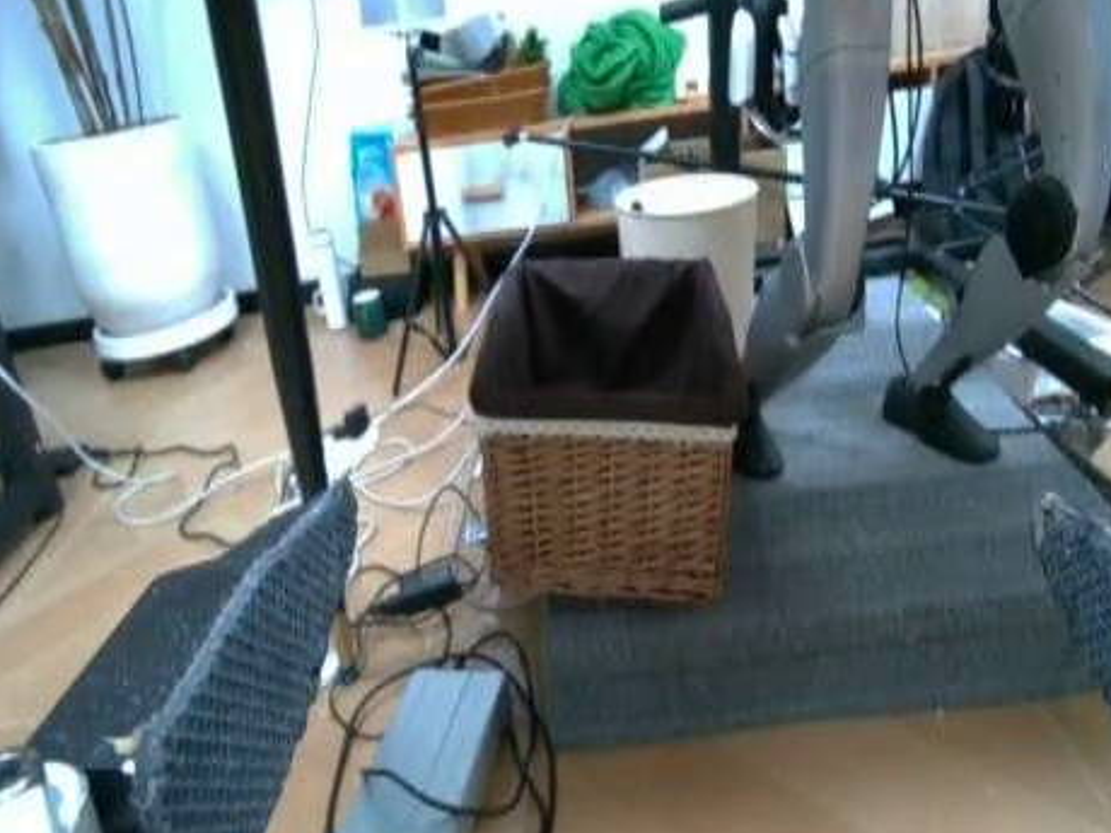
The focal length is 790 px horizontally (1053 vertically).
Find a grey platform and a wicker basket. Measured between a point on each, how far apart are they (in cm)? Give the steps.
Grey platform: pixel (887, 587), depth ≈ 98.1 cm
Wicker basket: pixel (602, 505), depth ≈ 94.8 cm
Offset in the image plane ≈ 36.6 cm
Depth offset = 98.1 - 94.8 = 3.3 cm
Distance = sqrt(offset in the image plane^2 + depth offset^2) = sqrt(36.6^2 + 3.3^2) = 36.7 cm
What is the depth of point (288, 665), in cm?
10.0
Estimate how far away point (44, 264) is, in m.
2.554
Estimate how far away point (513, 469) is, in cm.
92.9
